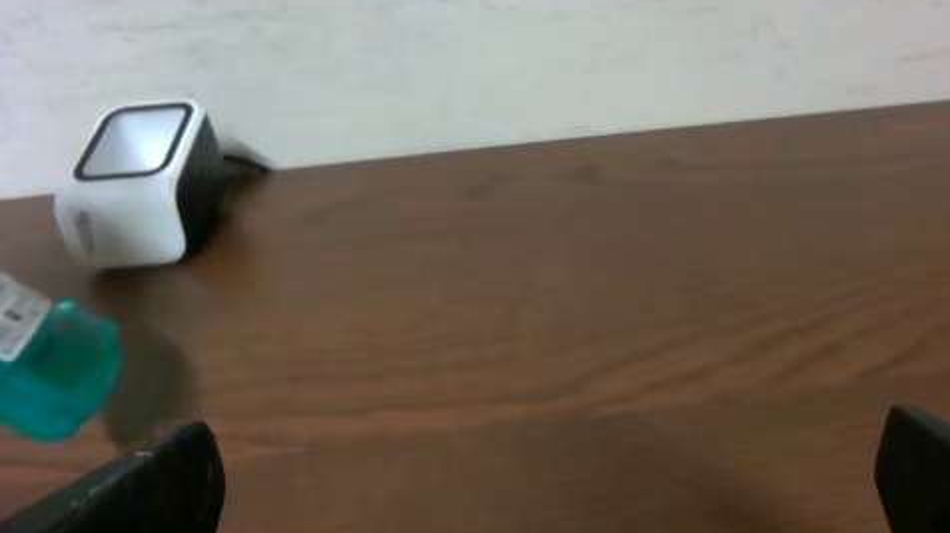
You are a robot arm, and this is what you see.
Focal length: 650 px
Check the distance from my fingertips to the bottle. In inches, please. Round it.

10 in

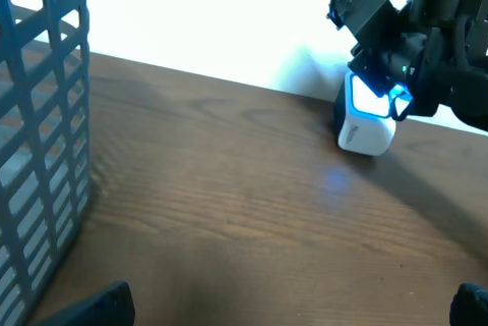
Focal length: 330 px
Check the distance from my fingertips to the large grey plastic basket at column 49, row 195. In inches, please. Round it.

8 in

